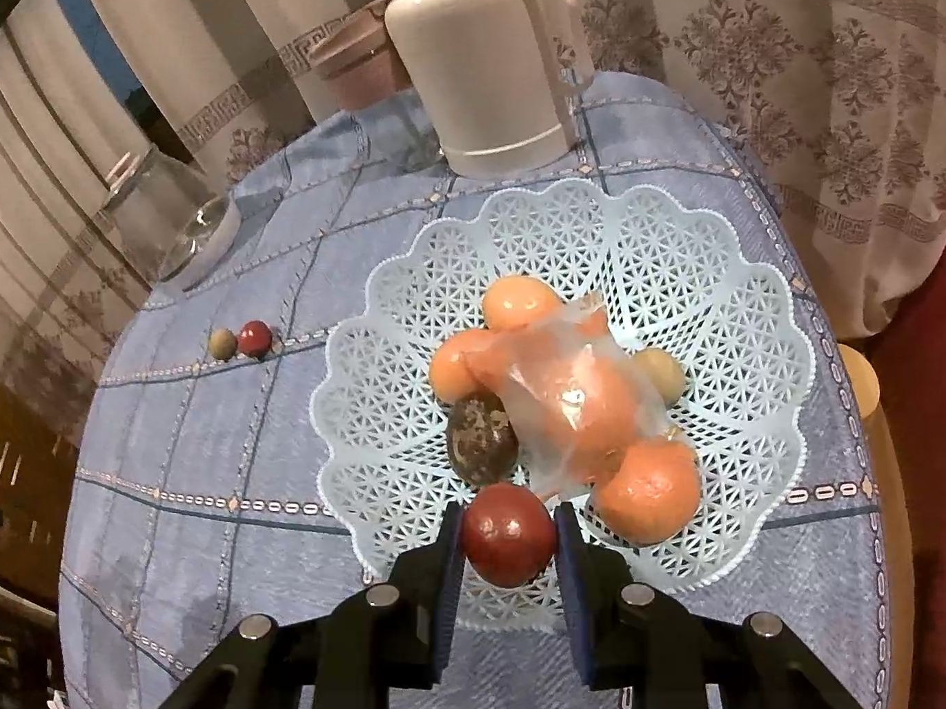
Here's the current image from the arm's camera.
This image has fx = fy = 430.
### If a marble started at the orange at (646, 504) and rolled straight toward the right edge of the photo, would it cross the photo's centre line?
No.

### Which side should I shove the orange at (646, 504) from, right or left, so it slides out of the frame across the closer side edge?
Left.

